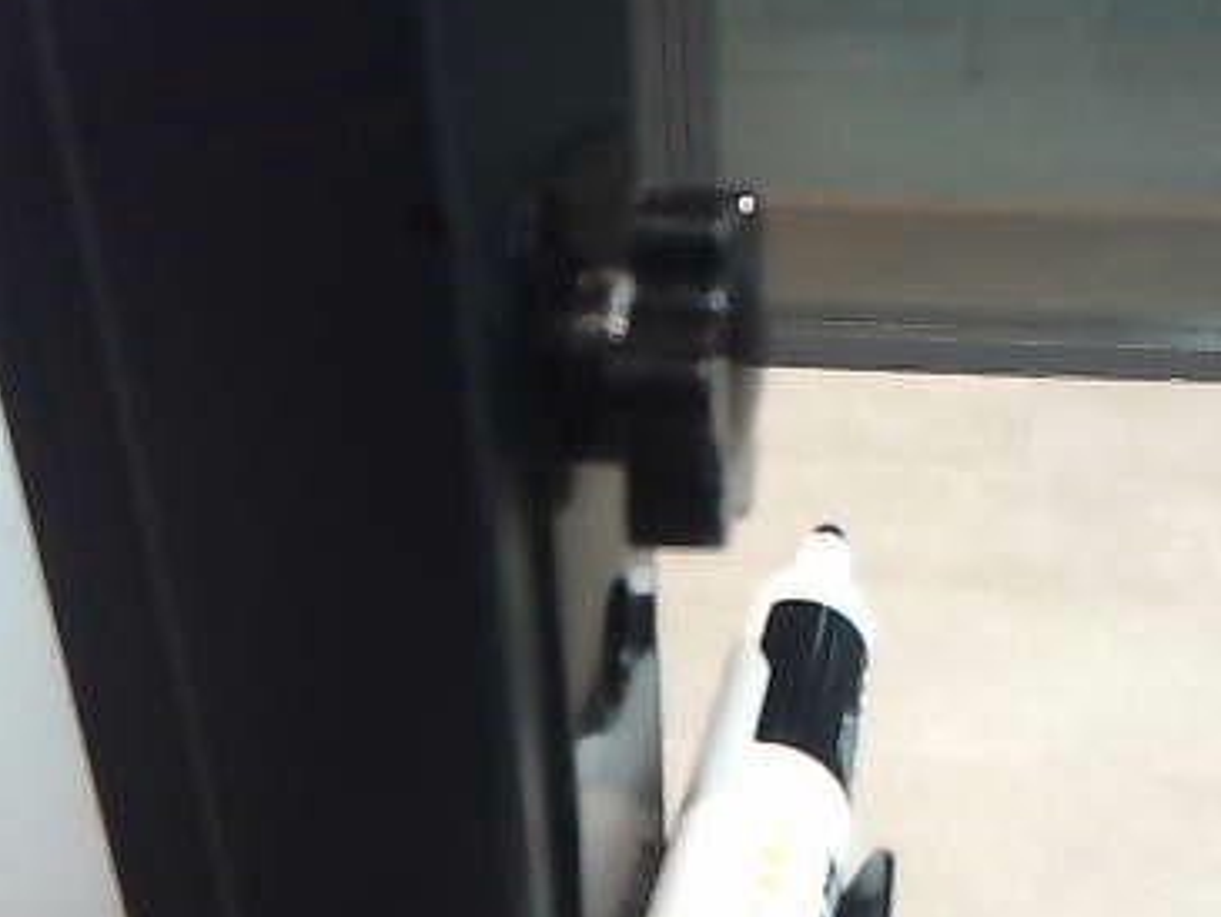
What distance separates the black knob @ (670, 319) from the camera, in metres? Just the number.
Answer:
0.089
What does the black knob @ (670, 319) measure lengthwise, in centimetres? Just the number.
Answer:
2.2
